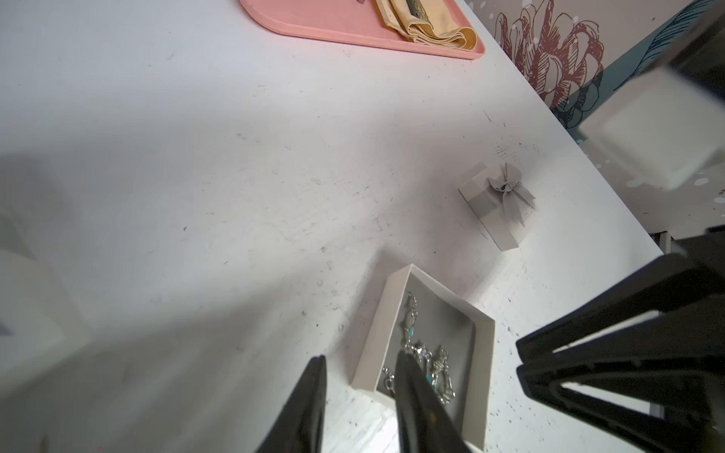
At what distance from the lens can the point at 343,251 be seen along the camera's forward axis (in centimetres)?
18.0

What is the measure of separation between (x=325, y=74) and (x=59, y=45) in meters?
0.178

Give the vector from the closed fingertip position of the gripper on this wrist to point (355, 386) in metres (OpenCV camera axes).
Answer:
(-0.003, 0.038, 0.051)

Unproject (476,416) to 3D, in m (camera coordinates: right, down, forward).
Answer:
(0.067, 0.106, 0.147)

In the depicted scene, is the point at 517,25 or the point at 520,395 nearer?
the point at 520,395

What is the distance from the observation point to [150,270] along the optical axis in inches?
5.10

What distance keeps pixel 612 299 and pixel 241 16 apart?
12.76 inches

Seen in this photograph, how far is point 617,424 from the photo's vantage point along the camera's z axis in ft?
0.336

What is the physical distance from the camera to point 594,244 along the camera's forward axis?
0.344 m

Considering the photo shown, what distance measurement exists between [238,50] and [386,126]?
14.1 centimetres

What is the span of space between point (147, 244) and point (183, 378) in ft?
0.217

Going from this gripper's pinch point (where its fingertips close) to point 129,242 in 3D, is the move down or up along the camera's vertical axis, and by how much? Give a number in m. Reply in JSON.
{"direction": "up", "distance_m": 0.040}

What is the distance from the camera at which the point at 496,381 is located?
193mm

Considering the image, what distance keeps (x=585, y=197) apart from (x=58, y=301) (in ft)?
1.824

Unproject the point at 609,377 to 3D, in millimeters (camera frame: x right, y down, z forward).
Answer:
(96, 56, 98)

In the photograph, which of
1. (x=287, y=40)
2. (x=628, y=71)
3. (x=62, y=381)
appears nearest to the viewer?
(x=62, y=381)

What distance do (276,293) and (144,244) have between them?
72mm

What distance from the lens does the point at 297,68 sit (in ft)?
0.767

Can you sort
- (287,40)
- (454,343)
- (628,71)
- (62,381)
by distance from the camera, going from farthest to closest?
(628,71) > (287,40) > (454,343) > (62,381)

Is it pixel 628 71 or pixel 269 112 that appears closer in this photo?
pixel 269 112

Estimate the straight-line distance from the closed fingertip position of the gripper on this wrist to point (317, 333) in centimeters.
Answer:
6.3

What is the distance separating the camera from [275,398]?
131mm

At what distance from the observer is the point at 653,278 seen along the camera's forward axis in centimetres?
11.0

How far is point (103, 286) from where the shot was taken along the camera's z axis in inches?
4.71

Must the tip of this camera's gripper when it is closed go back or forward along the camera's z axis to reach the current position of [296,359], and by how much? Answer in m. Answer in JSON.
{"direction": "forward", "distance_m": 0.046}

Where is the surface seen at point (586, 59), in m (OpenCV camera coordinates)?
(0.417, -0.282, 0.471)

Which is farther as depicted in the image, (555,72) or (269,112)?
(555,72)
